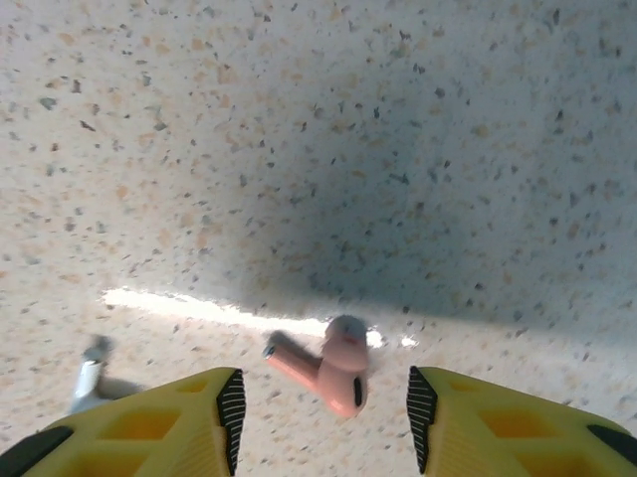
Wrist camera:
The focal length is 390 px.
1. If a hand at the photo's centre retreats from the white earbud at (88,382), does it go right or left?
right
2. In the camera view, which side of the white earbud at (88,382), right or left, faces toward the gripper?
right
